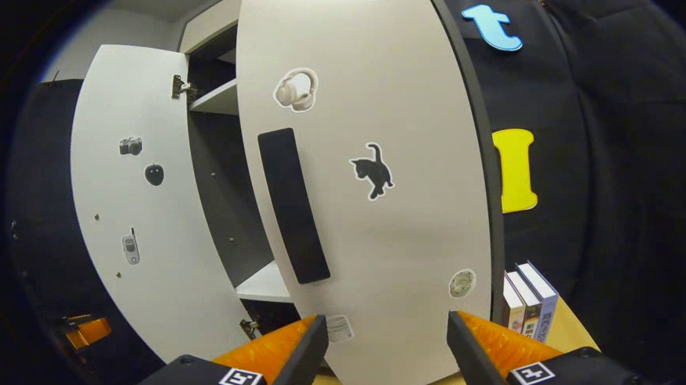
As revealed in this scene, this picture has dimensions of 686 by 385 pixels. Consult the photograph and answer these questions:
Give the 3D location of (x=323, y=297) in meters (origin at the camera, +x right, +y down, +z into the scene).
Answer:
(-0.025, 0.131, 0.255)

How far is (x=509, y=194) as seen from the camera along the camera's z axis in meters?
0.634

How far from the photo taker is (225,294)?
1.419ft

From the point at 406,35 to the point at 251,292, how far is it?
0.552 meters

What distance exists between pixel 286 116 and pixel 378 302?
251 mm

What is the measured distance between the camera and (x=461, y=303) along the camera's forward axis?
284mm

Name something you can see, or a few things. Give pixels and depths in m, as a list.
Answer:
- dark handle (293, 207): 0.239 m

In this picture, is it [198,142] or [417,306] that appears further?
[198,142]

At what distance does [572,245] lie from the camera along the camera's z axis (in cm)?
59.5

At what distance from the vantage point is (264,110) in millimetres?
230

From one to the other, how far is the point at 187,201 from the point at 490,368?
0.502 metres

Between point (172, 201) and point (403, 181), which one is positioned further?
point (172, 201)

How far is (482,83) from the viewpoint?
2.040 feet

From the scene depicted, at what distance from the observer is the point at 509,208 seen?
63.8 cm

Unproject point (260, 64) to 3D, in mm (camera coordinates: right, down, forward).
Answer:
(-93, -154, 224)

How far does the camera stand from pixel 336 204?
25.0 centimetres

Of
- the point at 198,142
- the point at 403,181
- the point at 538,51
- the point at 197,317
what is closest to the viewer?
the point at 403,181

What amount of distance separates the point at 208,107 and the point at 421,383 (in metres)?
0.747
